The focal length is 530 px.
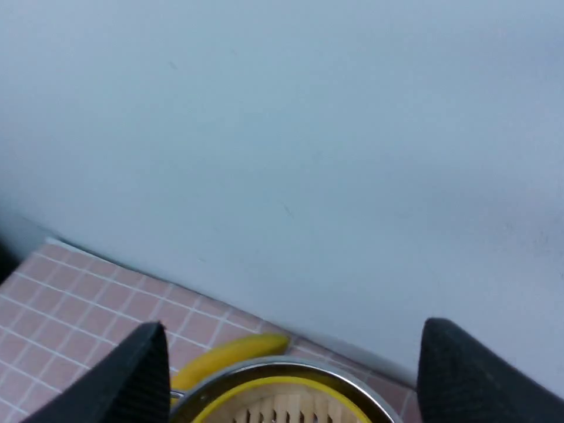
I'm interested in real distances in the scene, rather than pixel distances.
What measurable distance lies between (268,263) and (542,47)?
343 mm

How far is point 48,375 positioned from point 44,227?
0.776ft

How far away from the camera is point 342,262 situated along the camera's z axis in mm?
454

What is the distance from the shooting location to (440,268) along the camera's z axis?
0.39 meters

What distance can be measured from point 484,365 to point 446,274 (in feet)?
1.03

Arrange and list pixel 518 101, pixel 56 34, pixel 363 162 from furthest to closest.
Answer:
1. pixel 56 34
2. pixel 363 162
3. pixel 518 101

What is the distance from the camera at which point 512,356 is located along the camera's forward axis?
0.44 m

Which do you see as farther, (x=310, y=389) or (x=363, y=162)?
(x=310, y=389)

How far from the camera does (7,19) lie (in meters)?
0.40

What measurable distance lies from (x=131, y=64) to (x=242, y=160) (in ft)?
0.34

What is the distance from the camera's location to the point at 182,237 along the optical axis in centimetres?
57.7

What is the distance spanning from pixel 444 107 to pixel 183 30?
0.518ft

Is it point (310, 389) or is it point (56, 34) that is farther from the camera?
point (310, 389)

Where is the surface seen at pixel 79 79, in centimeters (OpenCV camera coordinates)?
(-16.0, -10.5, 42.2)

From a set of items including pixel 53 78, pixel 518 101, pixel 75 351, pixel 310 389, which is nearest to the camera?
pixel 518 101

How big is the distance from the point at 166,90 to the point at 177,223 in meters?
0.20

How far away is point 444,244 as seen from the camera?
365mm

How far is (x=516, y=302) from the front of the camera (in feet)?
1.24

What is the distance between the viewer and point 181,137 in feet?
1.38

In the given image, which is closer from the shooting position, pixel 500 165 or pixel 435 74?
pixel 435 74

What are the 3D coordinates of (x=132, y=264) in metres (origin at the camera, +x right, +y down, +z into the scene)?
(-0.209, 0.074, 0.742)

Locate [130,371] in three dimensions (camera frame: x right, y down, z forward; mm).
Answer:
(-26, 28, 92)

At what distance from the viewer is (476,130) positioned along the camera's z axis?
27.6 cm
